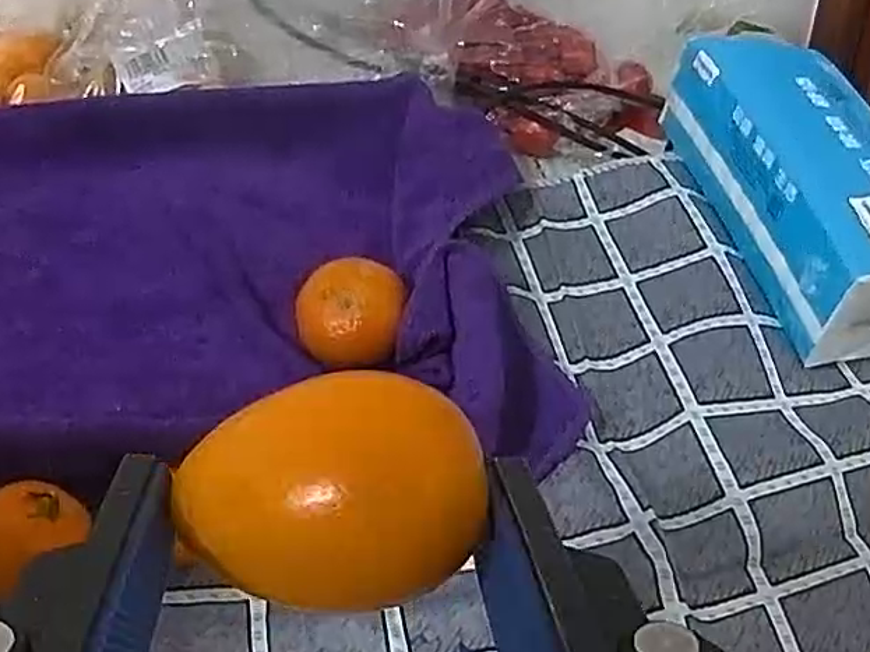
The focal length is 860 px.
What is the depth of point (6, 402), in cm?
31.8
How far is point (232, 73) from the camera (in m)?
0.435
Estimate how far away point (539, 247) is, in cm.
37.5
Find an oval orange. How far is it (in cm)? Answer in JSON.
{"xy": [330, 486], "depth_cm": 9.7}
